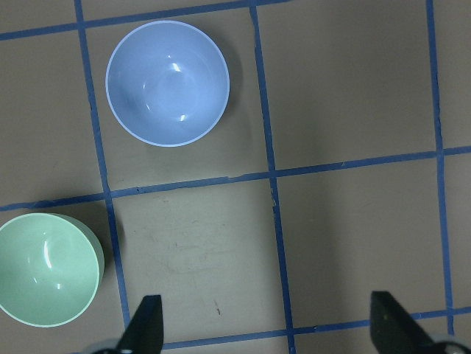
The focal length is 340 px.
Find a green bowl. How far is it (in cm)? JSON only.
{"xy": [51, 254], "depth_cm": 50.0}
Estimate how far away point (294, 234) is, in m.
0.50
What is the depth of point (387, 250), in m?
0.50
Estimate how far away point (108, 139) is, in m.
0.49
